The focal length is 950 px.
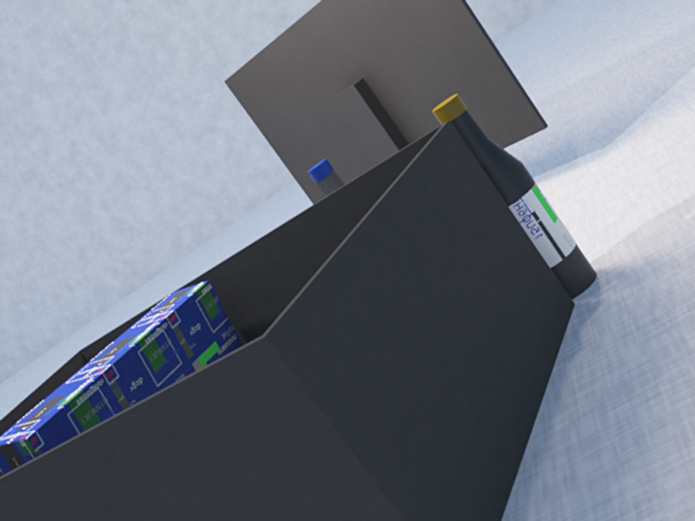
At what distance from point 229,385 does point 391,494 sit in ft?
0.397

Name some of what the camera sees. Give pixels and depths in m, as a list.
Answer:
- monitor (376, 83): 1.464 m

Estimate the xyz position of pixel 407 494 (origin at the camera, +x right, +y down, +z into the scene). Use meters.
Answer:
(0.038, 0.148, 0.599)

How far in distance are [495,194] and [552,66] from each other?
1.584 meters

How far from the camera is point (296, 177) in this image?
171.4cm

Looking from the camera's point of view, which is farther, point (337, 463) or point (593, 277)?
point (593, 277)

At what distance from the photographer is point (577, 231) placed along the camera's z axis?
111.8 cm

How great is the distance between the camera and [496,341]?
30.42 inches

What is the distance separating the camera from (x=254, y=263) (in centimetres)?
104.1

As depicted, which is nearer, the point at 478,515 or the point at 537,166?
the point at 478,515

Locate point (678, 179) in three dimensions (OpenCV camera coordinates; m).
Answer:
(0.368, -0.090, 1.051)

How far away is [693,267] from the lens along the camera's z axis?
828mm

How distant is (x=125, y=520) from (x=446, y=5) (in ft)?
2.860

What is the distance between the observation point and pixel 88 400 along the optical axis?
0.853m

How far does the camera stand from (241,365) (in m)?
0.577

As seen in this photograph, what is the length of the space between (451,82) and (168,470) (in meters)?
0.877

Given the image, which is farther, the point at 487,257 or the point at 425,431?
the point at 487,257

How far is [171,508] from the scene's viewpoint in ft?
2.170
